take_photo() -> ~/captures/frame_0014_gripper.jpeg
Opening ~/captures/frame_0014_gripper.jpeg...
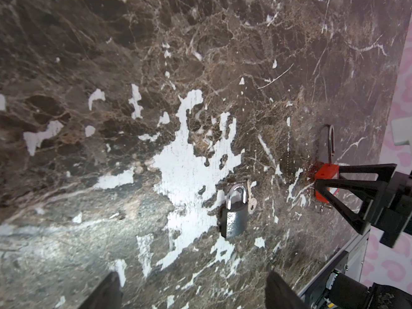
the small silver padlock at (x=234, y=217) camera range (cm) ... 21
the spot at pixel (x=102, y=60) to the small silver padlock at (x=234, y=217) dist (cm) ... 17
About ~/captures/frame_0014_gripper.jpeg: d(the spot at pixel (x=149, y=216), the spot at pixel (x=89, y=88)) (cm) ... 9
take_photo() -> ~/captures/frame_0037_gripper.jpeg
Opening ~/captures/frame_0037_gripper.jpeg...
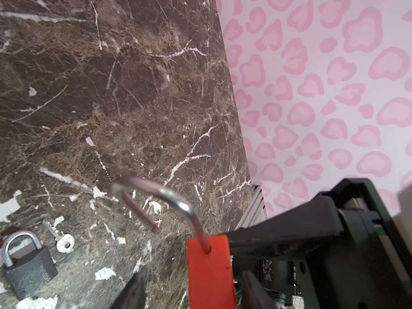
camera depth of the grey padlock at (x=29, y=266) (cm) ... 17
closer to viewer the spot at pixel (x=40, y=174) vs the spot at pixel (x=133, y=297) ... spot at pixel (x=133, y=297)
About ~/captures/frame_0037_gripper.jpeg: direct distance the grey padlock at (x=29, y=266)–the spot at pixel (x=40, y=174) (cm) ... 8
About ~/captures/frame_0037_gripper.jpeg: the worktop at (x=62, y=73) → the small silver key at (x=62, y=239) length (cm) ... 16
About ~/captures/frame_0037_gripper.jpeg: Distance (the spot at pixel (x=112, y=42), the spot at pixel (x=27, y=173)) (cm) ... 19
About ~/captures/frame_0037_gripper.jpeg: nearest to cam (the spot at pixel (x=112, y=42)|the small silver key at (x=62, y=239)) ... small silver key at (x=62, y=239)
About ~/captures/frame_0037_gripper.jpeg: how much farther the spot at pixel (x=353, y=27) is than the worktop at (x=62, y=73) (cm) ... 32
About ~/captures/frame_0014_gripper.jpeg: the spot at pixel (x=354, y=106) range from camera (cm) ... 40
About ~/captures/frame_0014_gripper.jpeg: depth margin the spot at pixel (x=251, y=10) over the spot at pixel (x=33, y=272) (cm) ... 8
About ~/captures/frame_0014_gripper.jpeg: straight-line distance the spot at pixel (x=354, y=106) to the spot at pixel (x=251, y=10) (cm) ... 30
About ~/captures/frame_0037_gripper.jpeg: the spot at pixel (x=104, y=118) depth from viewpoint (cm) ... 26
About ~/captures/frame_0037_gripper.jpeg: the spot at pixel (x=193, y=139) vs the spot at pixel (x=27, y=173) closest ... spot at pixel (x=27, y=173)
